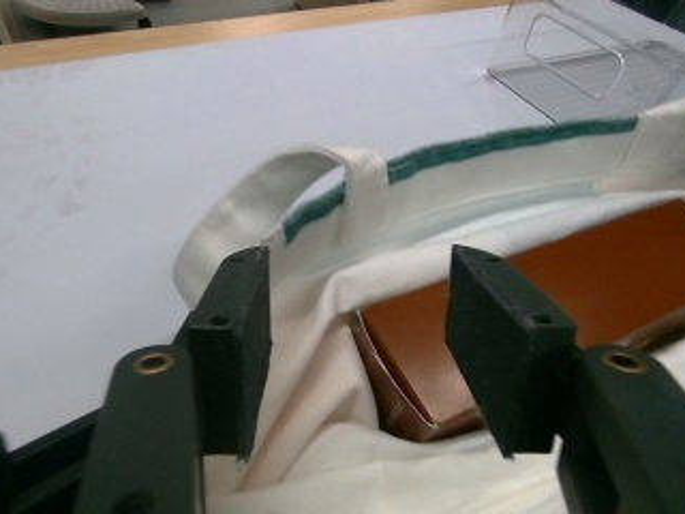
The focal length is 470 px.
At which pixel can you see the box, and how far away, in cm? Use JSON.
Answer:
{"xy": [609, 266], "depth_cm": 20.5}

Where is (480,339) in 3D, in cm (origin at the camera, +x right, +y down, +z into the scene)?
(2.6, 1.6, 9.1)

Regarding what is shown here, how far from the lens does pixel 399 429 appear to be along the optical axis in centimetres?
16.1

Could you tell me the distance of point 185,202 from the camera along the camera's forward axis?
270 mm

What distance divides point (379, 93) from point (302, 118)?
7.7 centimetres

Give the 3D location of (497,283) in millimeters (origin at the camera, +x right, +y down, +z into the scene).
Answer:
(29, 5, 89)

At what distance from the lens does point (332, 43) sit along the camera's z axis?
0.44m

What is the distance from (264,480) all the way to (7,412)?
11.6 centimetres

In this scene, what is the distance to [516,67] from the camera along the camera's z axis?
1.306 feet

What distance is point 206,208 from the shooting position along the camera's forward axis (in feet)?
0.88

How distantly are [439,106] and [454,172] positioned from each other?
0.18 meters

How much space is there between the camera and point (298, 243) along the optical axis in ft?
0.55

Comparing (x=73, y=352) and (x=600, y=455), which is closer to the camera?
(x=600, y=455)

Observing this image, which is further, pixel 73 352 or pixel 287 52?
pixel 287 52

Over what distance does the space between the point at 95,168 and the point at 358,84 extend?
8.60 inches

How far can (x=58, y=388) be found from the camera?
18.6 cm

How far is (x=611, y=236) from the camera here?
0.22m

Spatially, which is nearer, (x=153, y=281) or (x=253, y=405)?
(x=253, y=405)
